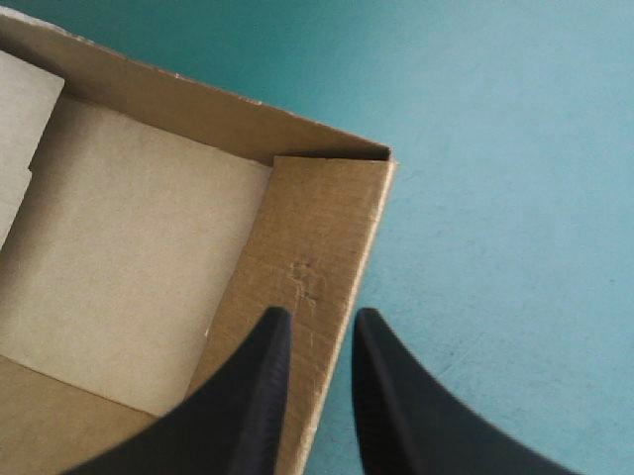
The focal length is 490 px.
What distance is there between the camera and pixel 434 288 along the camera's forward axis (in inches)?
12.87

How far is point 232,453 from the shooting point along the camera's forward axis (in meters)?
0.063

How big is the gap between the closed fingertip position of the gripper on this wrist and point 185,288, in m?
0.223

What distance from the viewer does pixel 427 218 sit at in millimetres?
337

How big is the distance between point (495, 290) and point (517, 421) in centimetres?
8.1

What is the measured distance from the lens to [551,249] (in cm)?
33.2

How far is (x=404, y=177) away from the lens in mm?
343

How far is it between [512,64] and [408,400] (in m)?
0.339

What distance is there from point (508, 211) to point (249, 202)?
178 mm

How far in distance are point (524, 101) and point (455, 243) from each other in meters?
0.118

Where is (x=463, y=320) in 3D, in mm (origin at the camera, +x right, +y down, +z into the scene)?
(97, 69, 322)

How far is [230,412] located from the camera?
7.4 centimetres

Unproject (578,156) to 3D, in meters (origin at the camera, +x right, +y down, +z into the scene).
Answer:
(0.183, -0.040, 0.346)

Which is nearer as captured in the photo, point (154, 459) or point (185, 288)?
point (154, 459)

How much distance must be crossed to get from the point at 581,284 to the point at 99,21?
390 mm

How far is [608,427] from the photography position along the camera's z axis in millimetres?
307

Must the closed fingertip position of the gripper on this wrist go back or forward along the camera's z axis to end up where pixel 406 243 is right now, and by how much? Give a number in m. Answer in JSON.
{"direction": "forward", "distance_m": 0.211}

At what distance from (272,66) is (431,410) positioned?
1.053 feet

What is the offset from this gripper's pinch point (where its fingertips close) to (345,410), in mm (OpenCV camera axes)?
(17, 92, 190)

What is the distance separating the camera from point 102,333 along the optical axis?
0.318 metres

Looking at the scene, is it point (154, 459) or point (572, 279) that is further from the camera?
point (572, 279)

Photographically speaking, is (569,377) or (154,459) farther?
(569,377)

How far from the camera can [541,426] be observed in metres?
0.309

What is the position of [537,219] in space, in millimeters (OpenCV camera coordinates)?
(151, 3, 336)

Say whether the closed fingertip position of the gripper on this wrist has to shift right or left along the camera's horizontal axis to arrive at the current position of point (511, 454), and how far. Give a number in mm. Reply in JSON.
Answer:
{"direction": "right", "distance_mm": 24}
